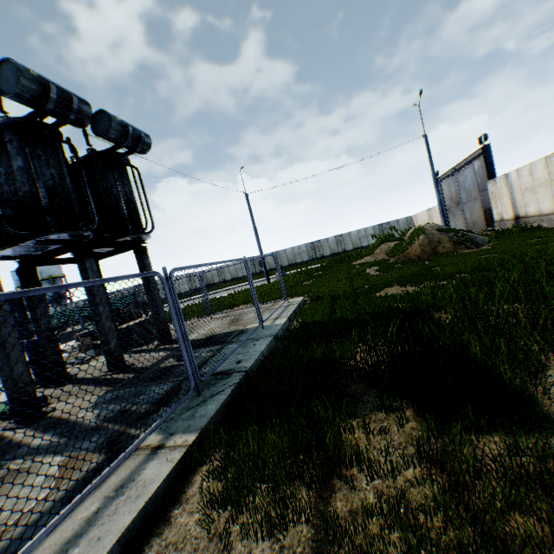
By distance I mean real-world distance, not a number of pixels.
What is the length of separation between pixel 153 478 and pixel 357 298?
7643mm

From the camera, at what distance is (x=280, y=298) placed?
1350 centimetres

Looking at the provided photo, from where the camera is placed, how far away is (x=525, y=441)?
2.19 metres

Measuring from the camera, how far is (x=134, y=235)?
909cm

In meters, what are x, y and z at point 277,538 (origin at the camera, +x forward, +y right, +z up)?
(2.11, 0.00, -1.99)

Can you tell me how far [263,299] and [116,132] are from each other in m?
8.70

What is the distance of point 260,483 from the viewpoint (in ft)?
8.27

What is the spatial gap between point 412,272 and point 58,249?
11590 mm

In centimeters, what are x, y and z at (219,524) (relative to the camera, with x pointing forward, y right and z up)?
(236, -49, -210)

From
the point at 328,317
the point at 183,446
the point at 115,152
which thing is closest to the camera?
the point at 183,446

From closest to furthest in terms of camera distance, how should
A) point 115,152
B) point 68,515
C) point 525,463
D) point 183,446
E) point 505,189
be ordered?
point 525,463
point 68,515
point 183,446
point 115,152
point 505,189

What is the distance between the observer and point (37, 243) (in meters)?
6.62

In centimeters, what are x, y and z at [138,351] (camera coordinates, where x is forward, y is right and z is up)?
(965, -481, -258)

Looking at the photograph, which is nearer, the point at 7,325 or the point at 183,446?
the point at 183,446

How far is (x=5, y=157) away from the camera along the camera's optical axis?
22.0 feet

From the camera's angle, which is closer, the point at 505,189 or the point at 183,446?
the point at 183,446

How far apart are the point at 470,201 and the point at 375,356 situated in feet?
82.2

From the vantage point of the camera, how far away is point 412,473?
2373 millimetres

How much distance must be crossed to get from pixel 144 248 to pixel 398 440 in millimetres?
9233

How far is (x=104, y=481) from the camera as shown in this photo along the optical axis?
302 cm

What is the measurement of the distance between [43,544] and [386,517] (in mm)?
2880

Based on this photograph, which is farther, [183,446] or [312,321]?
[312,321]

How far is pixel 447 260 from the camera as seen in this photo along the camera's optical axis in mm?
12383
